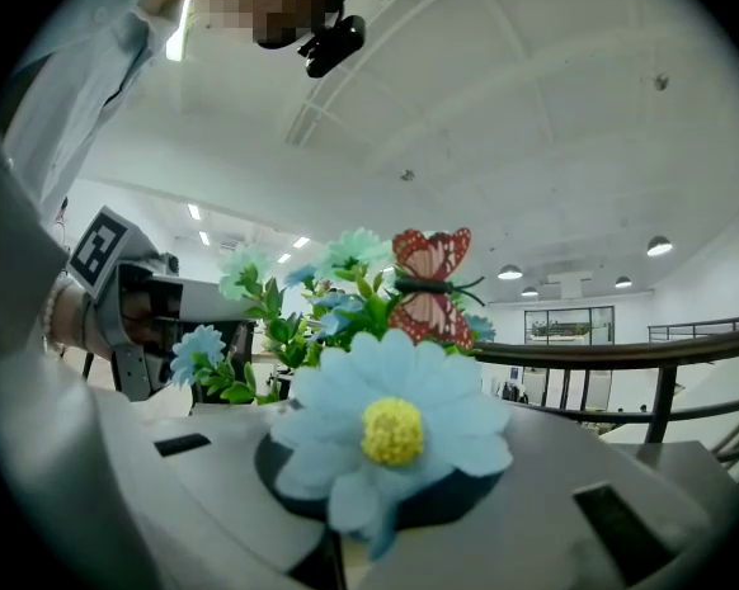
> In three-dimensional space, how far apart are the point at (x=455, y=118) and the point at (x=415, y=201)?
1.82 m.
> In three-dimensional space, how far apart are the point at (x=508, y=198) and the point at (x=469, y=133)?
1.67 m.
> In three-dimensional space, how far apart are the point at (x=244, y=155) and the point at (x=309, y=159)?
0.91 m.
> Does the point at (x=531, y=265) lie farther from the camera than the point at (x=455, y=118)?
Yep.
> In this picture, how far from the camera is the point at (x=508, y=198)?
2.88 m.
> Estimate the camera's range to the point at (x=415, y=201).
3.51 m.
